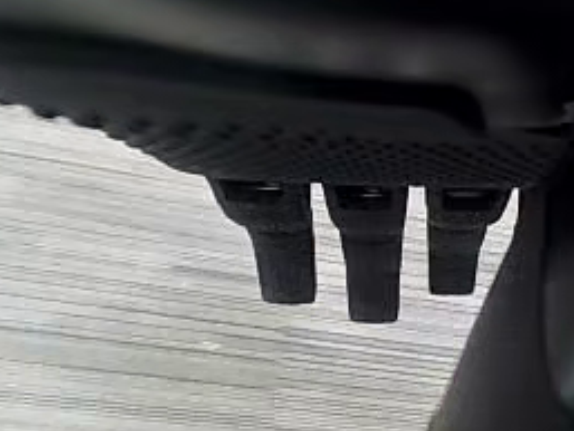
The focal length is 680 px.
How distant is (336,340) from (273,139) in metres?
0.58

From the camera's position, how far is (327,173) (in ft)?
0.28

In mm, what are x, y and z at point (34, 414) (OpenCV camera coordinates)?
(-198, 162, 594)

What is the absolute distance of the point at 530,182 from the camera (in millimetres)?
72

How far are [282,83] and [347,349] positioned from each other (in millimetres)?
593

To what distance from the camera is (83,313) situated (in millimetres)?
647

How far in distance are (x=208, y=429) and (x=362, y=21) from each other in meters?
0.58

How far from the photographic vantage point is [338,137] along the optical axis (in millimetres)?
73

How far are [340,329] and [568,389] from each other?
596 millimetres

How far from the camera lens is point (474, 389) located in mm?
75

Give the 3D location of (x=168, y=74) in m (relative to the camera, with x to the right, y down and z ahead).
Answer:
(-0.010, -0.012, 0.066)

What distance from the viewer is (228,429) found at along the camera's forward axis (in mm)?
594

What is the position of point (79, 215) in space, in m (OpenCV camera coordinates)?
(-0.186, 0.004, 0.705)

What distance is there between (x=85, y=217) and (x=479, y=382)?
66.2 centimetres

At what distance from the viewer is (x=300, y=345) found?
0.64 meters

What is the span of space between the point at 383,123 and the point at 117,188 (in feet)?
2.23

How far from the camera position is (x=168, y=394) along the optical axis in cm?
61.0

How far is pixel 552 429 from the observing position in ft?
0.20
